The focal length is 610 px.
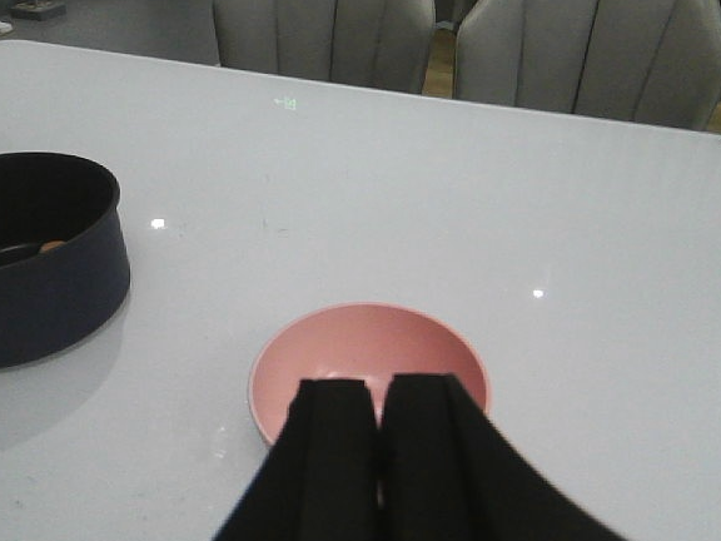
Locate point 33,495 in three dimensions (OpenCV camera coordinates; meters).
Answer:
(-0.183, 0.125, 0.352)

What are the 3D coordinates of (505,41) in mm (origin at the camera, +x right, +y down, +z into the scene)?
(272, -430, 1154)

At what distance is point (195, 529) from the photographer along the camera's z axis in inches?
13.29

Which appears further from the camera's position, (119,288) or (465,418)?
(119,288)

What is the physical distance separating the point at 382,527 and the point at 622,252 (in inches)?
21.23

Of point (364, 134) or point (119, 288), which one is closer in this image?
point (119, 288)

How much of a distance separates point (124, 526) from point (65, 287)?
0.534ft

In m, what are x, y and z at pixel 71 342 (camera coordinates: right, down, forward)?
(-0.205, 0.051, 0.444)

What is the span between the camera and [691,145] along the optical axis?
752mm

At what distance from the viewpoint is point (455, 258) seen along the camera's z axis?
0.550m

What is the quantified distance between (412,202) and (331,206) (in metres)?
0.084

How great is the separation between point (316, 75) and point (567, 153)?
798mm

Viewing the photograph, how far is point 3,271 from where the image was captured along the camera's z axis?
1.238 ft

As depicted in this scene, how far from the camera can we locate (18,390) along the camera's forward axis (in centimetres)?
41.3

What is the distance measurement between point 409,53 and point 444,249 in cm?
76.4

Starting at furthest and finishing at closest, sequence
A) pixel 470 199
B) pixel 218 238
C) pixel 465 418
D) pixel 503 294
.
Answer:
pixel 470 199 > pixel 218 238 > pixel 503 294 > pixel 465 418

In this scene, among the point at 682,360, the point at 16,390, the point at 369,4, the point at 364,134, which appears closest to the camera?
the point at 16,390

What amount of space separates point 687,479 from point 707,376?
0.099m

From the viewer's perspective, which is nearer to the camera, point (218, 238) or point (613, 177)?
point (218, 238)

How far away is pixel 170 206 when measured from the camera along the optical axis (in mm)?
610

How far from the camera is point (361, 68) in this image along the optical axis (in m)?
1.326

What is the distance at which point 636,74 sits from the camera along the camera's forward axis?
113.1cm

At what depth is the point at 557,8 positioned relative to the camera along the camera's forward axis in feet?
3.770
